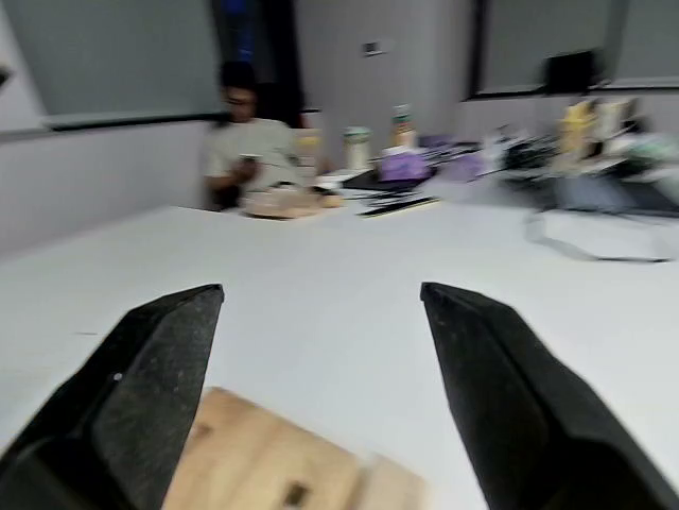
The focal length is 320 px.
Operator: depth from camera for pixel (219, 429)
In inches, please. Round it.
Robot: 9
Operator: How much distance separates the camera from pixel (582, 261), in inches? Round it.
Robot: 16
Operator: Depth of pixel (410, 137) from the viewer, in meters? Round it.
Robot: 0.91
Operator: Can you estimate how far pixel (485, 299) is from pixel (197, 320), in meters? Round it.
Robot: 0.07
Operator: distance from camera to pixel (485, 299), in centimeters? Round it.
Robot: 8
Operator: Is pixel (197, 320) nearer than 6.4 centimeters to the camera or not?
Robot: no
